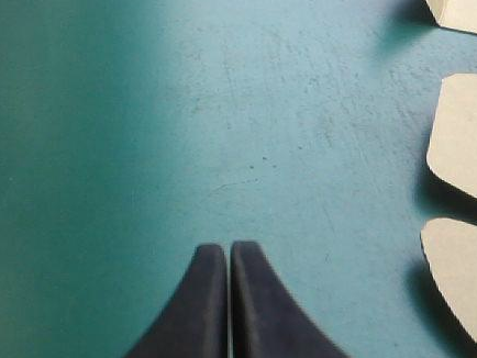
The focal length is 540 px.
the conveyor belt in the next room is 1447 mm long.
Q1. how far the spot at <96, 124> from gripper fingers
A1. 13.0 in.

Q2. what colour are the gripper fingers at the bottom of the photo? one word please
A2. black

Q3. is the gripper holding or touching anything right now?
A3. no, it doesn't look like the gripper is holding anything.

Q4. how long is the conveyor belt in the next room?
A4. the conveyor belt in the next room is 1447 mm long.

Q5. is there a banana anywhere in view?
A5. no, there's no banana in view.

